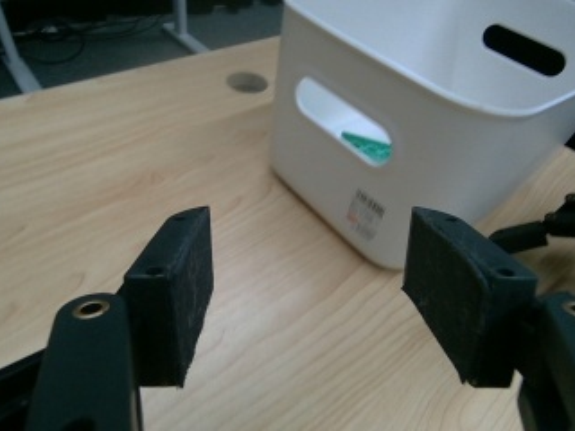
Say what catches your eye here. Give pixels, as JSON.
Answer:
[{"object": "green block", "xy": [367, 146]}]

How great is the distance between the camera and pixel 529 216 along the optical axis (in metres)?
0.373

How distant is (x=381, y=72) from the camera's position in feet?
0.688

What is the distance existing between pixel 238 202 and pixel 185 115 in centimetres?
13.2

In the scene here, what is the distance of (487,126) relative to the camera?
19.1cm

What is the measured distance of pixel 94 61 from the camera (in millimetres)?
1643

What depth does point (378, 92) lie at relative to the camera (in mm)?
217

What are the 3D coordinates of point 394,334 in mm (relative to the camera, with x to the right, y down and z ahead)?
(72, 81, 266)

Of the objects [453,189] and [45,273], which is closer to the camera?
[453,189]

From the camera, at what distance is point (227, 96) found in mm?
436

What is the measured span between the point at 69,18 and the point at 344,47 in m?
2.154

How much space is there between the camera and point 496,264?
7.4cm

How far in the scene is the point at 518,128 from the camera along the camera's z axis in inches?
7.83

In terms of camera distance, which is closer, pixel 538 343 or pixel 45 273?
pixel 538 343

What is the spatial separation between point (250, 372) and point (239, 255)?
8.7 cm

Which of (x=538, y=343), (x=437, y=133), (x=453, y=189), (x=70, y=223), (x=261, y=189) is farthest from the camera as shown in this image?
(x=261, y=189)

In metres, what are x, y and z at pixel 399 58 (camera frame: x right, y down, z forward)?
(0.116, -0.163, 0.408)

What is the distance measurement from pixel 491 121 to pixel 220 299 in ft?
0.626
